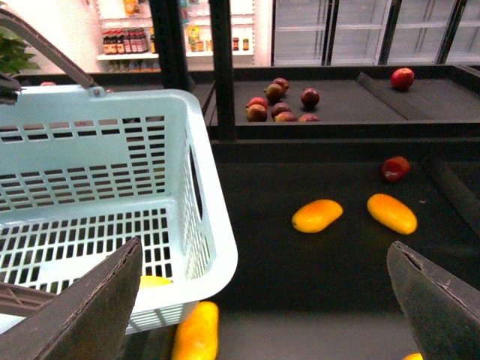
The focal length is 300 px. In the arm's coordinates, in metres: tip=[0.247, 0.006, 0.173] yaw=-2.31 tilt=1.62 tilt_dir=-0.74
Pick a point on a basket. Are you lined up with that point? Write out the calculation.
Basket: pixel (202, 225)
Where the gripper would land, going straight down: below the image
Error right in the image ≈ -0.050 m
Error up in the image ≈ 0.164 m
Image right, in the arm's axes = (cos(yaw), sin(yaw)) = (cos(-2.31), sin(-2.31)) = (-0.674, -0.739)
Image up, in the arm's axes = (-sin(yaw), cos(yaw)) = (0.739, -0.674)
Move = error right × image right + error up × image up = -0.050 × (-0.674, -0.739) + 0.164 × (0.739, -0.674) = (0.155, -0.074) m
Goal = tip + move = (0.247, 0.006) + (0.155, -0.074) = (0.402, -0.068) m
Length of the move = √(0.155² + (-0.074)²) = 0.172 m
Lined up (within 0.02 m)? 0.172 ≥ 0.02, so no
